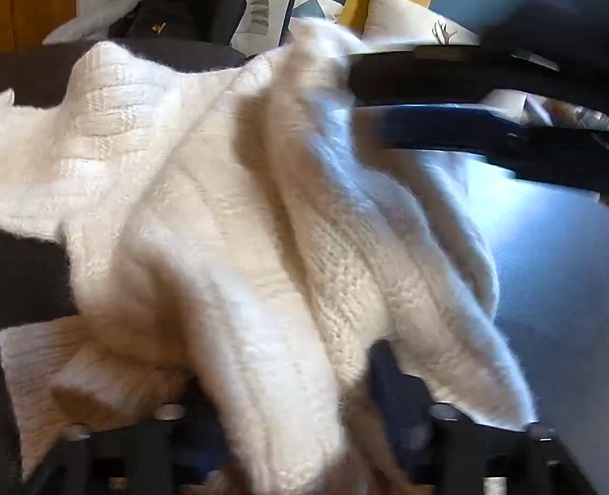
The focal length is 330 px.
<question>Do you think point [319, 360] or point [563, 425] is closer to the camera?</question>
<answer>point [319, 360]</answer>
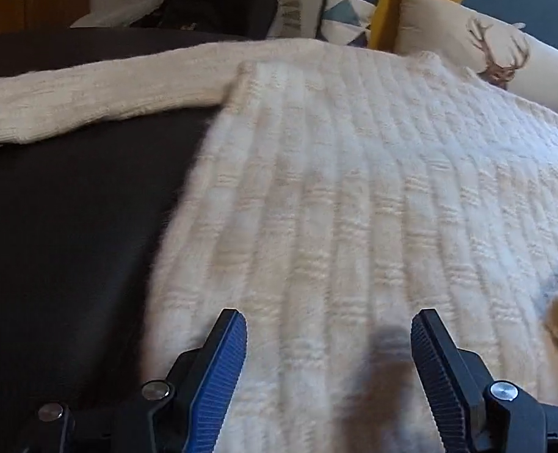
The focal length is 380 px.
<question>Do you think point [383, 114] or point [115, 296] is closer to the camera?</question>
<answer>point [115, 296]</answer>
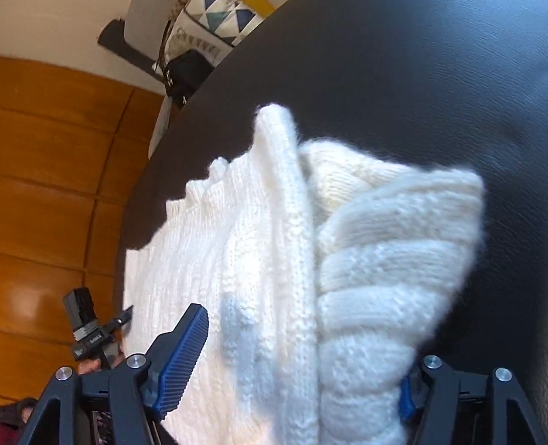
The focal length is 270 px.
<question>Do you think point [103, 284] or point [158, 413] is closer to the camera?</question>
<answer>point [158, 413]</answer>
